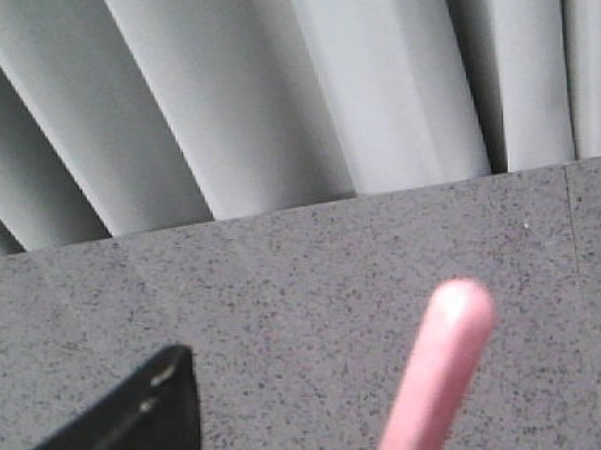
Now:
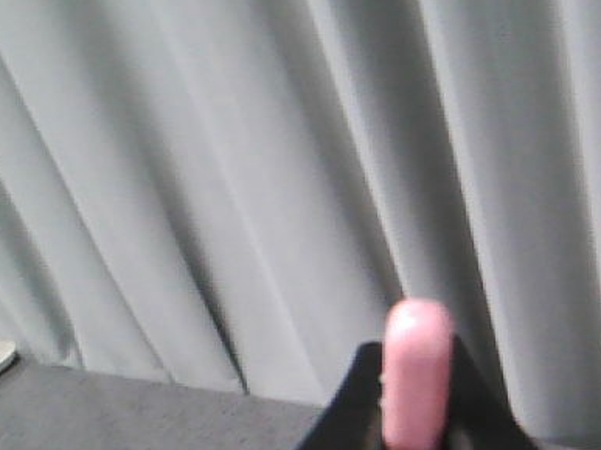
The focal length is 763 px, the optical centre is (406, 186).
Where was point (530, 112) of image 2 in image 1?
out of view
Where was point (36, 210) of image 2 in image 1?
out of view
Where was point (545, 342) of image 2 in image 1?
[101, 114]
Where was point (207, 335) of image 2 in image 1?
out of view
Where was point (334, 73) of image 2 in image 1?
out of view
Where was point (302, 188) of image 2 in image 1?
out of view
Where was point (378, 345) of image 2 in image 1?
on the gripper
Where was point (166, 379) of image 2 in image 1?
out of view
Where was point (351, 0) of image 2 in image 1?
out of view
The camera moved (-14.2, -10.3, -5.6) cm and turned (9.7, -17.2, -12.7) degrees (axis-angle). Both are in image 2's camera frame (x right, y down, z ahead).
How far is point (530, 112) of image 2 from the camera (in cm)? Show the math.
Match in image 1: out of view, so can't triangulate
Depth ≈ 51.0 cm
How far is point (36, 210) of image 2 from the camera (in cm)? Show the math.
Match in image 1: out of view, so can't triangulate
Depth ≈ 73.5 cm
